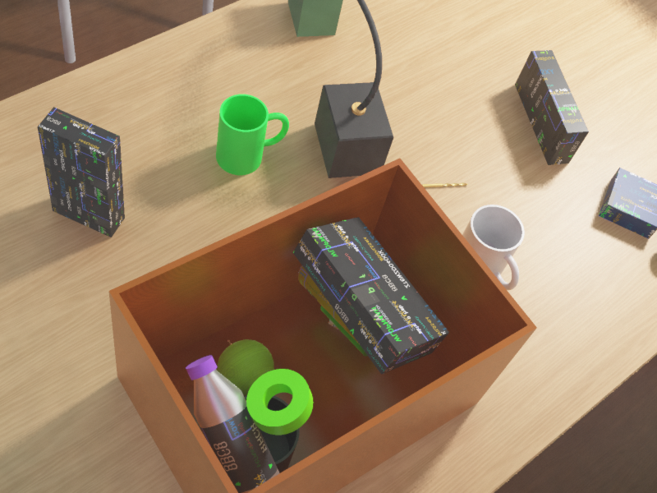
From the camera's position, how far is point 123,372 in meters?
1.05

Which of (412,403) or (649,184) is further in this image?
(649,184)

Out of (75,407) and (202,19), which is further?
(202,19)

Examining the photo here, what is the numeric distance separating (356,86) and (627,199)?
0.44 meters

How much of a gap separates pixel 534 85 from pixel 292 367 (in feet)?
2.02

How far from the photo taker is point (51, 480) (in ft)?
3.35

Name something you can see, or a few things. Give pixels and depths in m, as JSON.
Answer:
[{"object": "box", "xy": [550, 108], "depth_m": 1.367}]

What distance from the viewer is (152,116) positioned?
1.32 meters

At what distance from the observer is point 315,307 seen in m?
1.19

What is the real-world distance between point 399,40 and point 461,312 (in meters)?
0.59

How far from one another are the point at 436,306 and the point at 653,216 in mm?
422

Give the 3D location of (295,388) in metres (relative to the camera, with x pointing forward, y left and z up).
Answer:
(0.926, 0.035, -0.148)

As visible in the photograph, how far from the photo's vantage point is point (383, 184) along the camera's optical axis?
3.557 ft

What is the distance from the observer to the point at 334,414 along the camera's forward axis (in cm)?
111.5

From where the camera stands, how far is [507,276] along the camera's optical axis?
1271 mm

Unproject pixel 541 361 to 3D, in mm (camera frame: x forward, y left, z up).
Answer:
(1206, -289, -156)

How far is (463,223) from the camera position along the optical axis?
1.31 meters

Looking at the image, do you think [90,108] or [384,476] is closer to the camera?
[384,476]
